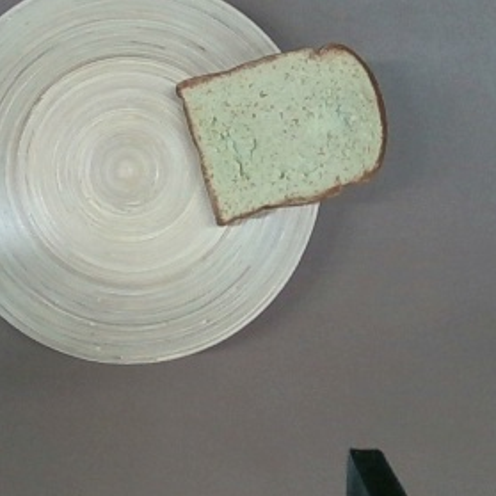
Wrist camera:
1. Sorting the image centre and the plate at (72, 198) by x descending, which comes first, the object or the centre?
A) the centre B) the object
A
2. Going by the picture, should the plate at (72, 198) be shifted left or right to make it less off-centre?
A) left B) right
B
